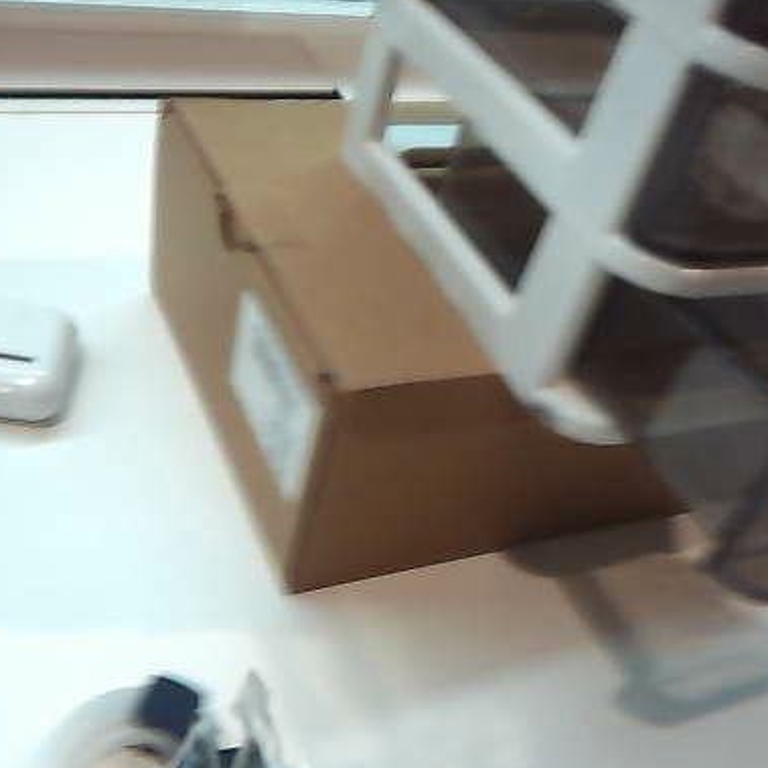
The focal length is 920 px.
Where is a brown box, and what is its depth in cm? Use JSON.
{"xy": [384, 450], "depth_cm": 26.7}
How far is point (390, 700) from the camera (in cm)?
28.2
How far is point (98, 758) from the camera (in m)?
0.251
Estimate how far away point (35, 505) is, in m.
0.312
